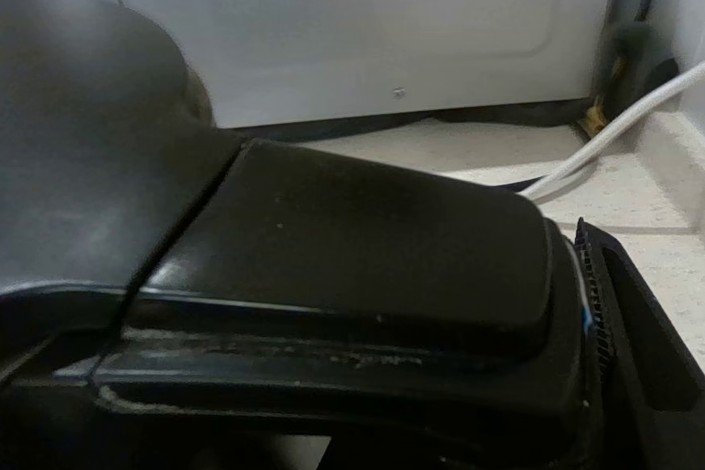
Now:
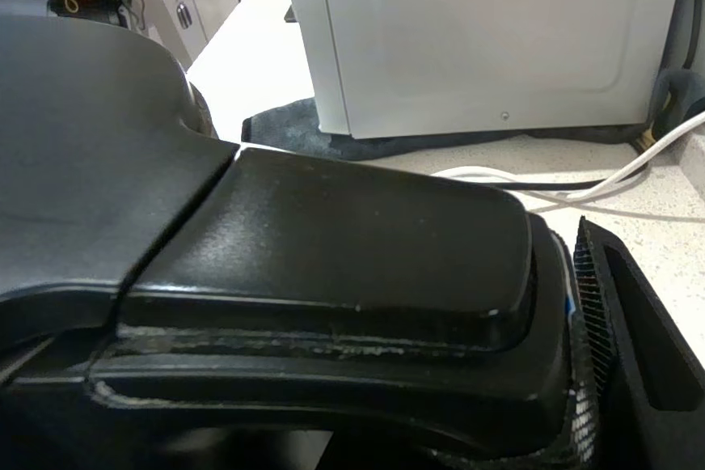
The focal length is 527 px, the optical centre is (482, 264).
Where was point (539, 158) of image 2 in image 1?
[451, 149]
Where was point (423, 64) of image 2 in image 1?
[267, 19]
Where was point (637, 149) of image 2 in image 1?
[579, 133]
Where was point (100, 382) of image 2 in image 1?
on the gripper
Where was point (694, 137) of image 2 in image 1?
[654, 116]
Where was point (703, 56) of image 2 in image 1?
[663, 3]
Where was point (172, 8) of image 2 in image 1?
out of view
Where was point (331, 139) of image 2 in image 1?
hidden
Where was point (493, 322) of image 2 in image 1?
on the gripper
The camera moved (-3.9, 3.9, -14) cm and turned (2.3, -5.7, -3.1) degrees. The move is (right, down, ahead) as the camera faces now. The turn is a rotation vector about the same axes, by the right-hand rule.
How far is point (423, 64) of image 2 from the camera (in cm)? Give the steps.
Match in image 1: (267, 19)
Lens distortion: small
With the camera's turn undone = (267, 19) rotated by (-2.3, 5.7, 3.1) degrees = (341, 43)
Parallax in x = 341 − 423 = -82 px
Pixels from centre = 341 − 482 = -141 px
Depth = (focal length × move right − pixels from centre × move ahead) / parallax = (527 × (-3.9) − (-141) × (-14)) / (-82) = (-2055.3 − 1974) / (-82) = -4029.3 / (-82) = 49.1 cm
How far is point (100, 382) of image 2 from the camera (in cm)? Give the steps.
Match in image 1: it moves with the camera, so can't triangulate
Depth ≈ 5.1 cm
